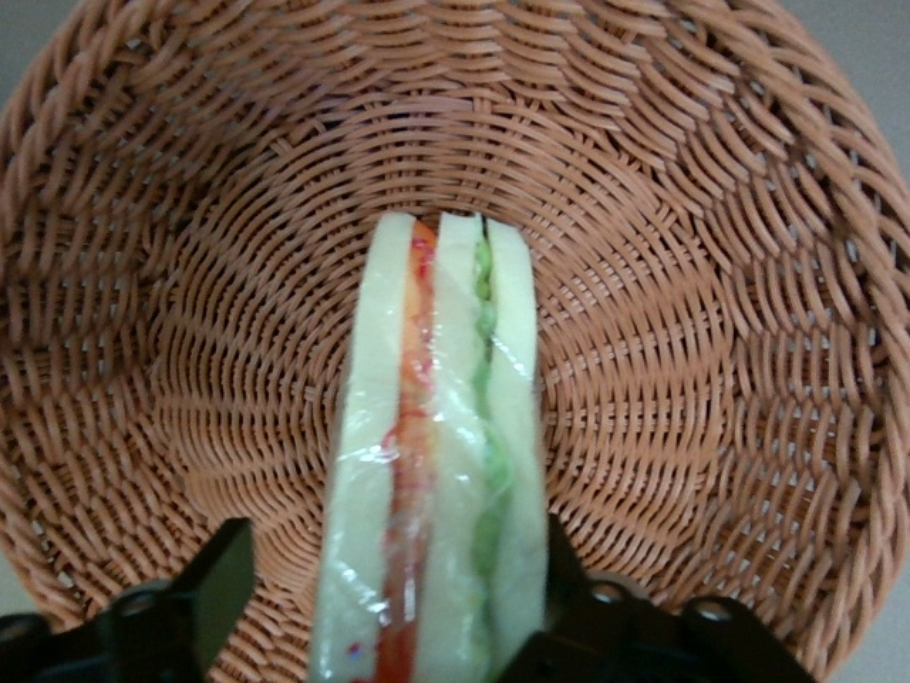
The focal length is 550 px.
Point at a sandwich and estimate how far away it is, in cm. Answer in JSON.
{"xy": [434, 565], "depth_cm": 11.9}
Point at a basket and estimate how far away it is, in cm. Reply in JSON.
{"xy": [206, 155], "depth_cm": 18.8}
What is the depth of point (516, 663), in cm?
8.4
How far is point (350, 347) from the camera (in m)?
0.140
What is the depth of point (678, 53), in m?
0.144
